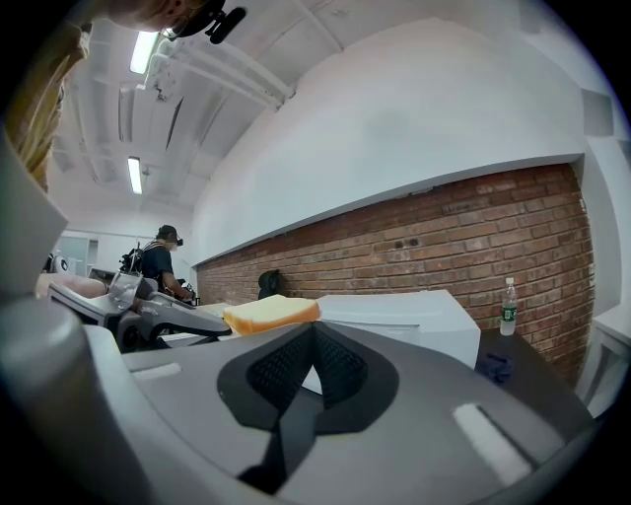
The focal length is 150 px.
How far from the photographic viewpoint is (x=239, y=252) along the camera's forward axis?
164.3 cm

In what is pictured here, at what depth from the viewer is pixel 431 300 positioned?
32.5 centimetres

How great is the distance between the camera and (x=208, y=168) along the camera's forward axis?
2.234m

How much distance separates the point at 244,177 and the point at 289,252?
1042 mm

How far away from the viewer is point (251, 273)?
1.431m

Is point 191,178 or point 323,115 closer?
point 323,115

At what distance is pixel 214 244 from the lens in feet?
6.205

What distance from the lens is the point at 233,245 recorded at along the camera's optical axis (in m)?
1.457

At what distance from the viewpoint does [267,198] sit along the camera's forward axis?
110.3cm

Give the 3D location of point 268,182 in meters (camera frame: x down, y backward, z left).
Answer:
(-0.536, -1.116, 0.376)

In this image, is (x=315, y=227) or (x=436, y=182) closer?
(x=436, y=182)

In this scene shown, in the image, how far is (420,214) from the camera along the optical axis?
1.958 ft

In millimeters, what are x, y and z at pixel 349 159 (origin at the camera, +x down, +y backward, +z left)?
(-464, -689, -178)

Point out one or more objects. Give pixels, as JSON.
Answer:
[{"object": "bread", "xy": [271, 313]}]

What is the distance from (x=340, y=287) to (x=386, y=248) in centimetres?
33.8

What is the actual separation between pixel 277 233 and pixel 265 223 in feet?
0.404

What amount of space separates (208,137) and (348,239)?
99.38 inches

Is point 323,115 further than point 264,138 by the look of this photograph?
No
